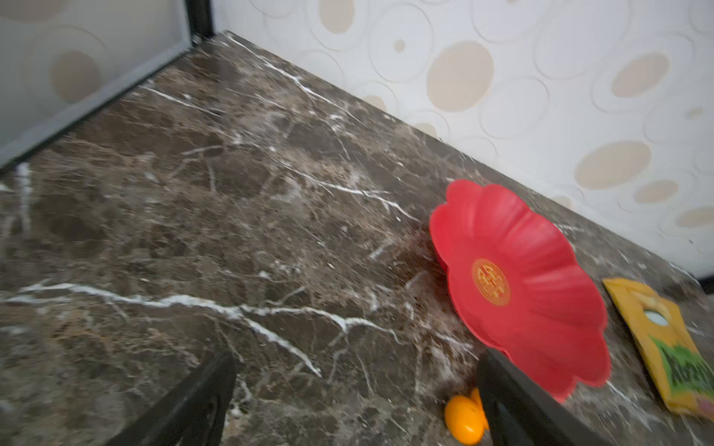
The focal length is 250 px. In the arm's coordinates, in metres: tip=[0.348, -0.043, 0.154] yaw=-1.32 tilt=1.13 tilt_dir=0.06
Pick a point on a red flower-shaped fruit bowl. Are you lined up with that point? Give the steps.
Red flower-shaped fruit bowl: at (526, 299)
Spot straight below the gripper: (289, 391)
Offset right in the picture: about 0.310 m
Offset up in the picture: about 0.105 m
Picture right, in the arm's axes = (cos(yaw), sin(yaw)) = (cos(-1.32), sin(-1.32)) = (0.248, -0.969)
Picture up, in the arm's axes = (-sin(yaw), cos(yaw)) = (0.969, 0.248)
Move = offset right * picture right + offset up * picture up = 0.310 * (0.248, -0.969) + 0.105 * (0.969, 0.248) = (0.179, -0.274) m
New position = tip + move = (0.348, -0.043) + (0.179, -0.274) = (0.527, -0.317) m
Length of the move = sqrt(0.179^2 + (-0.274)^2) = 0.327 m
Lined up (within 0.02 m)? 0.327 >= 0.02, so no
